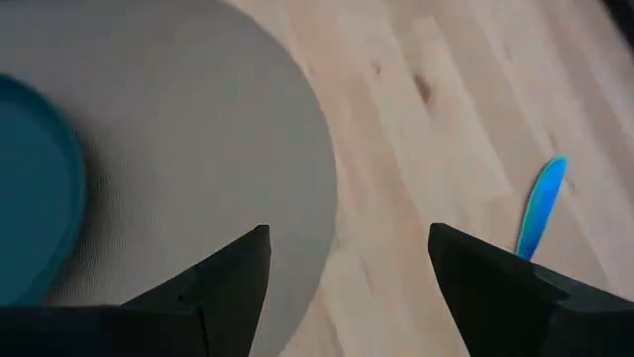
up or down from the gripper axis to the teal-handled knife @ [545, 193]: down
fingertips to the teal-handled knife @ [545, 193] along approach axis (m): 0.16
